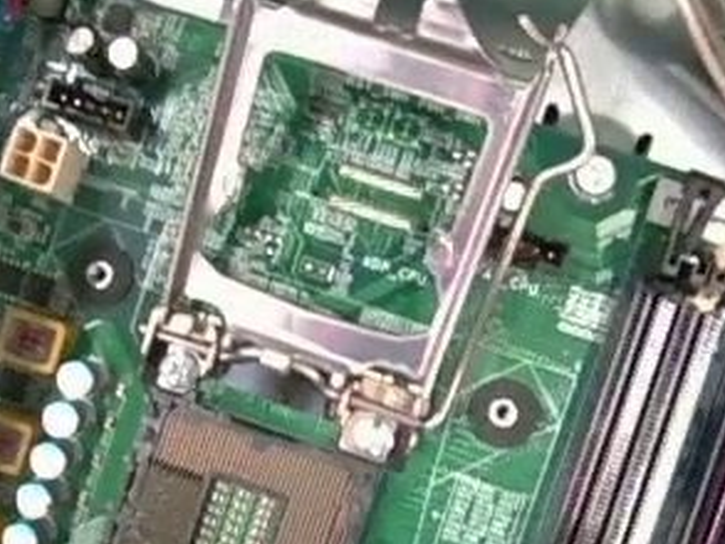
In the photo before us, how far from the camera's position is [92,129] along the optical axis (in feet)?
0.572

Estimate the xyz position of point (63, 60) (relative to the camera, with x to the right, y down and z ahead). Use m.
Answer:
(-0.055, -0.039, 0.176)

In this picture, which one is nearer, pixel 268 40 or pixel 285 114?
pixel 268 40

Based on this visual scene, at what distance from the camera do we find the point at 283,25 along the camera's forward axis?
0.493 feet

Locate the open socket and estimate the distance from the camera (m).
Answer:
[236, 535], 0.169 m

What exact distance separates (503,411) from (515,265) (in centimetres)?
2.6

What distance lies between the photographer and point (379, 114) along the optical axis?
0.581 feet

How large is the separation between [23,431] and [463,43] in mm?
97

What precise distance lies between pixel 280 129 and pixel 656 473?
8.8 centimetres

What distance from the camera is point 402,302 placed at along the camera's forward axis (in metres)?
0.175

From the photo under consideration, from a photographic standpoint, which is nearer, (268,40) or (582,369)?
(268,40)

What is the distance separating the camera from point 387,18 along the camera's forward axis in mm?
155

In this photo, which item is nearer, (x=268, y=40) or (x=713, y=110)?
(x=268, y=40)

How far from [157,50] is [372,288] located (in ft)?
0.190

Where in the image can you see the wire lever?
(538, 179)

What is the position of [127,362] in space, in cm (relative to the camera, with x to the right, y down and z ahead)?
(-4.2, 1.6, 17.3)

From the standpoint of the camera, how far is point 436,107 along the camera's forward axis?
0.177 meters

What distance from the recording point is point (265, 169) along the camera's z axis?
17.6 cm

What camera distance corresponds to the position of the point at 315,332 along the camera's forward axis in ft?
0.547
